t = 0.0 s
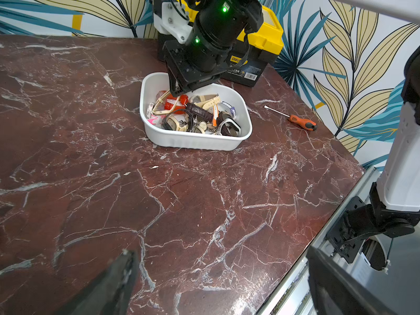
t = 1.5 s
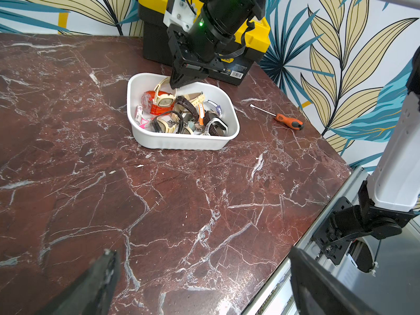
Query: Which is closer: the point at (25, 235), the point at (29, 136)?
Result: The point at (25, 235)
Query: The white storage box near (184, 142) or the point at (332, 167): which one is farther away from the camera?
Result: The point at (332, 167)
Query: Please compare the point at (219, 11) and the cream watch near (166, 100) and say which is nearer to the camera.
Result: The point at (219, 11)
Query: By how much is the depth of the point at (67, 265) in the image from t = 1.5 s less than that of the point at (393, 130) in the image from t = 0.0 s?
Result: 11.7 inches
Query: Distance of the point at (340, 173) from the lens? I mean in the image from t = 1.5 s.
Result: 23.4 inches
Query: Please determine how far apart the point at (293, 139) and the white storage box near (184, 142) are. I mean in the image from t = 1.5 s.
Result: 15.7 inches
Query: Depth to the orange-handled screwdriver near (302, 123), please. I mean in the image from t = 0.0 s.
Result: 22.7 inches
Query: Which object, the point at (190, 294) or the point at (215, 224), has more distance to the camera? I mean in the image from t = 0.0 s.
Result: The point at (215, 224)
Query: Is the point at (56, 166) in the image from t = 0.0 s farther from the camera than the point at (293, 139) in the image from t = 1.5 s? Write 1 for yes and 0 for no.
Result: 0
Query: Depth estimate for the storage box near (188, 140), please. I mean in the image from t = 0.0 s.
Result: 14.7 inches
